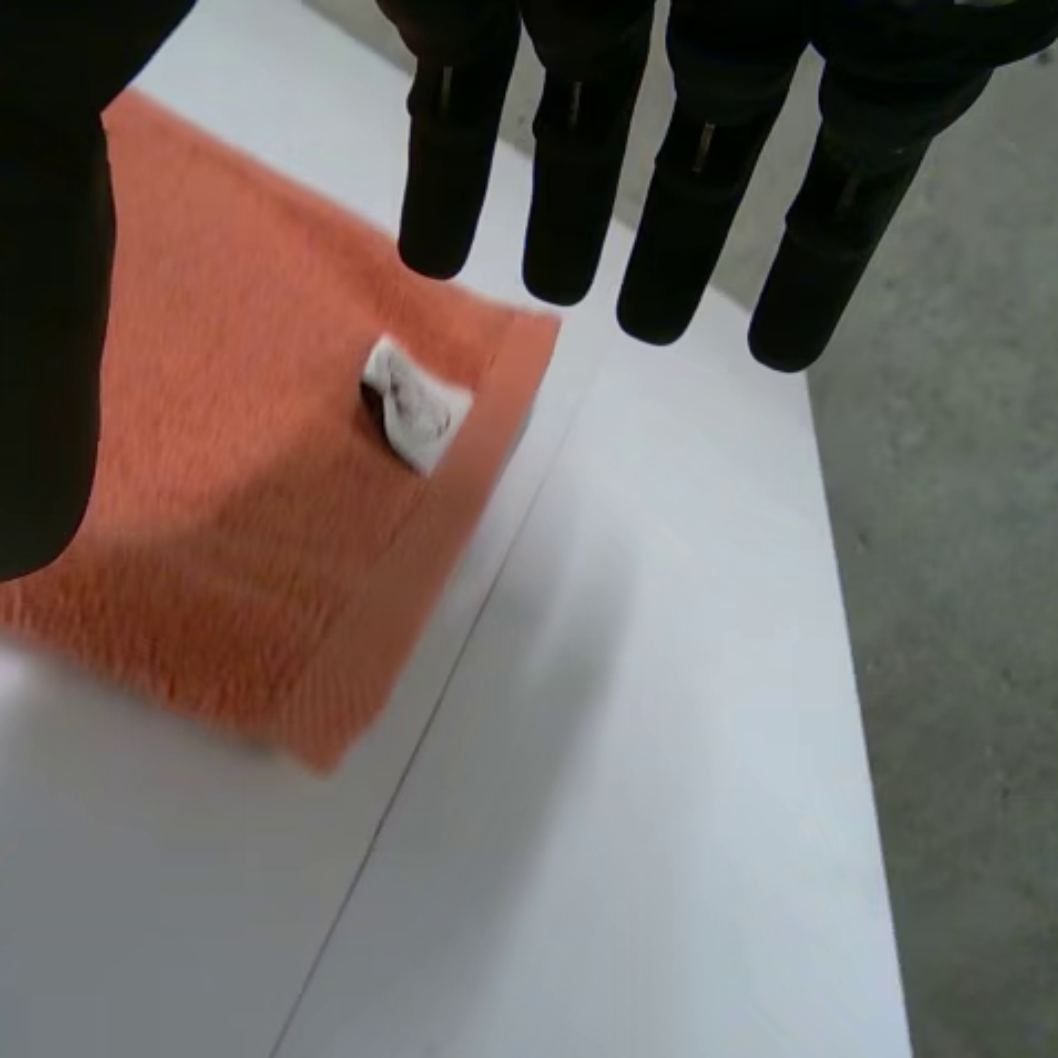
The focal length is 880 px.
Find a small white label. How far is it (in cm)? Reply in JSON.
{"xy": [415, 404], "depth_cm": 25.4}
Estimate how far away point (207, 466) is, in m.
0.20
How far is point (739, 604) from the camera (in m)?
0.29
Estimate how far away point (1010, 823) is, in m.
0.75
